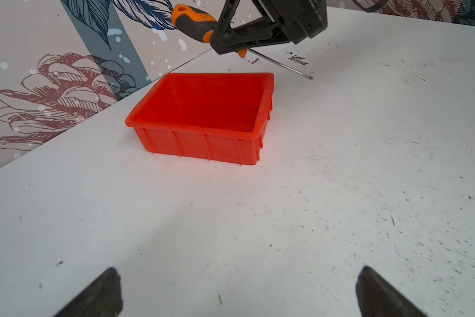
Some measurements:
**How far into the scene is the red bin, counting from the camera? Tell me briefly.**
0.418 metres.

**Wider than 0.2 metres? I mean the red bin. Write 1 for yes and 0 for no.**
0

**dist the red bin @ <201, 115> to the screwdriver @ <192, 20>? Tell me briefly.**
Roughly 0.207 metres in a straight line.

